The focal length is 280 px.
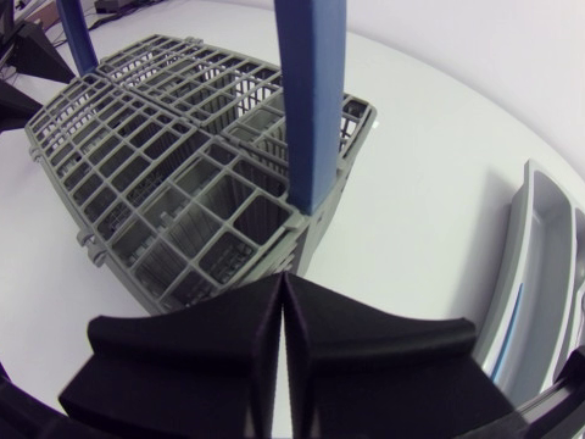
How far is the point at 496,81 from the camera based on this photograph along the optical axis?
0.368m

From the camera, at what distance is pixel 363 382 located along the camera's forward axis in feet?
0.121

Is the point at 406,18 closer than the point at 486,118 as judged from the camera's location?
No

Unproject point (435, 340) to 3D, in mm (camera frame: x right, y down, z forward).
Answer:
(23, 20, 37)

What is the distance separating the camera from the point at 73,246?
21.1cm

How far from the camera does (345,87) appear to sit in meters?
0.351

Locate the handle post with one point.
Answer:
(312, 104)

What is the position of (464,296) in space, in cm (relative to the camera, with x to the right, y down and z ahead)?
(15.7, 7.3, 21.1)

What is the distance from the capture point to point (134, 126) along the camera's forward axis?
0.135 m

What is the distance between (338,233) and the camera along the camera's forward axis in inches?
9.36

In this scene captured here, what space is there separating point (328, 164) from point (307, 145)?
0.019 m

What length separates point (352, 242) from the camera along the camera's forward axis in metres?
0.235

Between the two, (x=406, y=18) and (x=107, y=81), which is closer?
(x=107, y=81)

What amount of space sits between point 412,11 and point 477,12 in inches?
4.99

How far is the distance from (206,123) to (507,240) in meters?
0.302

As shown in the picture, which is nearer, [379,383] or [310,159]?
[379,383]

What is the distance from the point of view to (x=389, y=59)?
41.2 cm

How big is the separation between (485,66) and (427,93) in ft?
0.561

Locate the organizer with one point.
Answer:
(552, 287)
